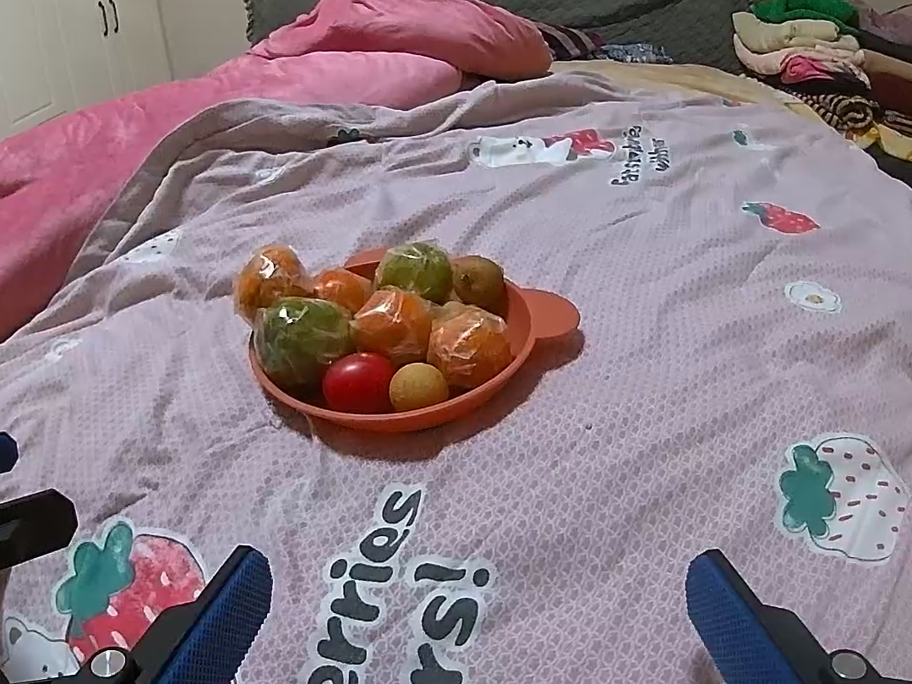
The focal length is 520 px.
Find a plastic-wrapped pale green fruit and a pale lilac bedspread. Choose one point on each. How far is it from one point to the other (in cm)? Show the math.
Plastic-wrapped pale green fruit: at (303, 336), depth ≈ 21.9 cm
Pale lilac bedspread: at (800, 382), depth ≈ 20.5 cm
Offset across the image ≈ 22.6 cm
Depth offset = 21.9 - 20.5 = 1.4 cm
Distance = sqrt(offset across the image^2 + depth offset^2) = sqrt(22.6^2 + 1.4^2) = 22.6 cm
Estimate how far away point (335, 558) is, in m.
0.176
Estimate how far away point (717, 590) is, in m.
0.095
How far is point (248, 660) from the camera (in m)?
0.148
